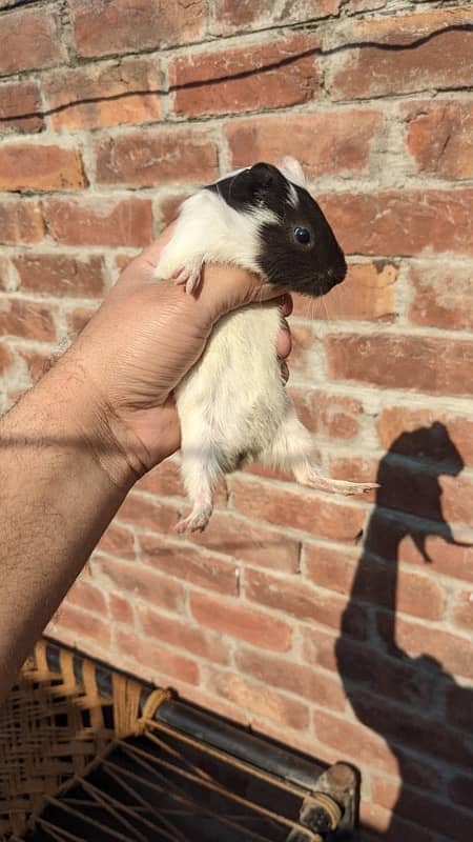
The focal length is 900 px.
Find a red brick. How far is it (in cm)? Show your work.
Position in the image: (307, 140)
Opposite edges: (229, 140), (381, 132)
Apparent span = sqrt((381 - 229)^2 + (140 - 132)^2) = 152 px
Real span ≈ 21.5 cm
Distance from the camera = focal length * real span / apparent span = 900 * 21.5 / 152 = 127.3 cm
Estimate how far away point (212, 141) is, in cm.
136.4
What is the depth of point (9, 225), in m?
1.644
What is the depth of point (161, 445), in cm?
134.2
